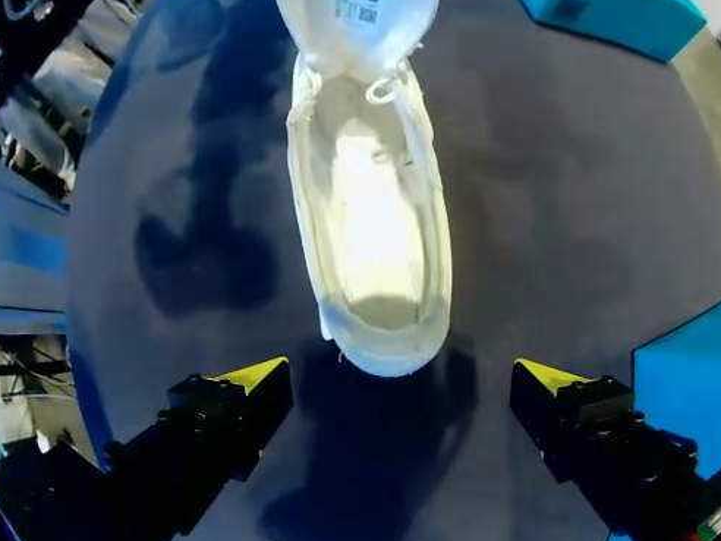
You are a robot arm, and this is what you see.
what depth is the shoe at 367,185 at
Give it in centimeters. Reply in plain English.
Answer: The camera sees the shoe at 367,185 at a depth of 21.9 centimeters.
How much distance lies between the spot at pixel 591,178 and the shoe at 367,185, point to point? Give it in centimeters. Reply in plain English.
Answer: The segment joining the spot at pixel 591,178 and the shoe at 367,185 has a length of 21.7 centimeters.
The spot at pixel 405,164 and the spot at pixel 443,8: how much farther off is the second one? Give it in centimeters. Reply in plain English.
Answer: Along the depth axis, the spot at pixel 443,8 lies beyond the spot at pixel 405,164 by 5.1 centimeters.
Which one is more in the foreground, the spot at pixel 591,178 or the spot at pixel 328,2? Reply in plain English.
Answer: In the comparison between the spot at pixel 591,178 and the spot at pixel 328,2, the closer to the camera is the spot at pixel 328,2.
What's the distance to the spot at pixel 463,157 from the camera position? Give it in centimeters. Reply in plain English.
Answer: The distance between the lens and the spot at pixel 463,157 is 23.8 centimeters.
